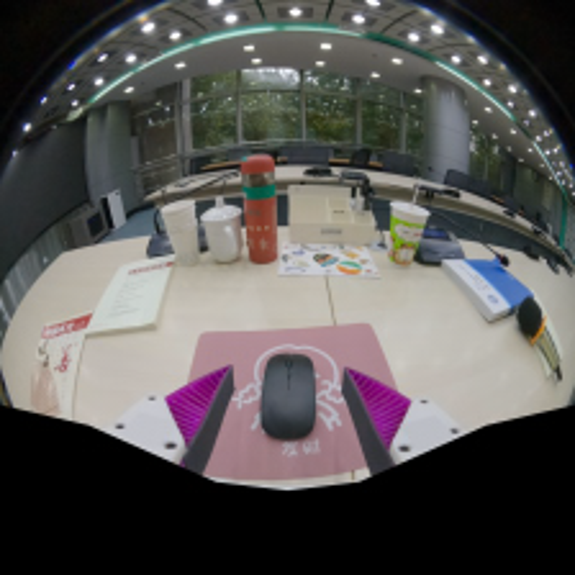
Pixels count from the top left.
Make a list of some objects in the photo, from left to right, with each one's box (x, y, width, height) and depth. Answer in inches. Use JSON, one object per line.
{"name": "white paper notepad", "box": [87, 257, 88, 77], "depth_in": 14.8}
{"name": "white cup", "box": [162, 200, 38, 67], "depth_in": 16.4}
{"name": "pink mouse pad", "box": [190, 323, 205, 157], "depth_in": 7.2}
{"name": "white ceramic mug", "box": [200, 198, 44, 64], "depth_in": 16.6}
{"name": "red thermos bottle", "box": [241, 154, 36, 110], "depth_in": 14.8}
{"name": "black computer mouse", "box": [259, 354, 57, 88], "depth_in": 8.8}
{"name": "sticker sheet", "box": [280, 241, 100, 36], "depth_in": 19.3}
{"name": "beige box", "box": [288, 185, 89, 61], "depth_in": 22.0}
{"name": "green paper cup", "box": [388, 203, 43, 64], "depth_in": 15.6}

